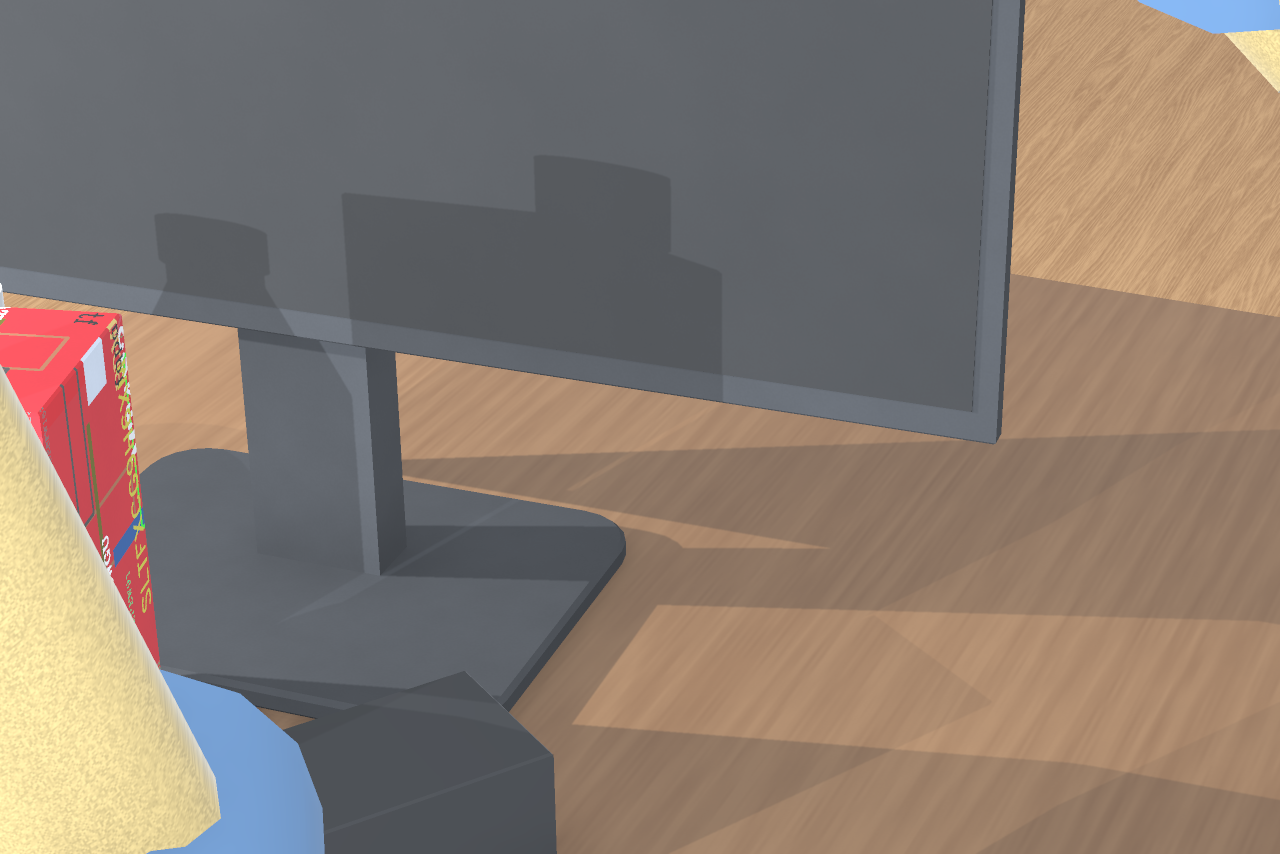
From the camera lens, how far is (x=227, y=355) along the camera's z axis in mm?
1261

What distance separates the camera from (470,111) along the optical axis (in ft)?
3.061

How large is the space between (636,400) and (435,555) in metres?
0.180

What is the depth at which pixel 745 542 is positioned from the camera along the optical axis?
3.582 feet

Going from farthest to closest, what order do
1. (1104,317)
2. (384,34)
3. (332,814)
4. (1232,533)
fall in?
(1104,317)
(1232,533)
(384,34)
(332,814)

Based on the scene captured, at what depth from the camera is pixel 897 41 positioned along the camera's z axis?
0.865 meters

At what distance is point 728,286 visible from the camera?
926 mm

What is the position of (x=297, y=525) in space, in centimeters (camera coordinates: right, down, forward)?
(-13.7, 3.9, 105.5)

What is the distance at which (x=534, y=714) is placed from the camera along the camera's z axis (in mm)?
977

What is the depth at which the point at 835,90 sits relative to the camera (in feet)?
2.887

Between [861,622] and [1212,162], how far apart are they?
265.2 centimetres

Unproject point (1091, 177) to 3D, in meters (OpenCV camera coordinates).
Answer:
(0.602, -0.333, 3.515)

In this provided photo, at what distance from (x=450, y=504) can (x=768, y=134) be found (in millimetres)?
275

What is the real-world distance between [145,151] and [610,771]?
29.0 centimetres

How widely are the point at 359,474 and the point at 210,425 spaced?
0.602 feet

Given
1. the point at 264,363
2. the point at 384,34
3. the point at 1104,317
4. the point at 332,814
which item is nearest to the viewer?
the point at 332,814

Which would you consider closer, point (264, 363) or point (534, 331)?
point (534, 331)

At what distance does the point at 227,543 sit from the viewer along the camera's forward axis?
3.529ft

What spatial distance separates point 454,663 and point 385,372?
0.119 meters

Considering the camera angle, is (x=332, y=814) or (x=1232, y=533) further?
(x=1232, y=533)

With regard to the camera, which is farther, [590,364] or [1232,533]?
[1232,533]

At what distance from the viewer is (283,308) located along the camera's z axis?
0.999 meters

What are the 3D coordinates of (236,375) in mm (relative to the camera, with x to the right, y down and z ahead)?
(-190, -24, 1241)
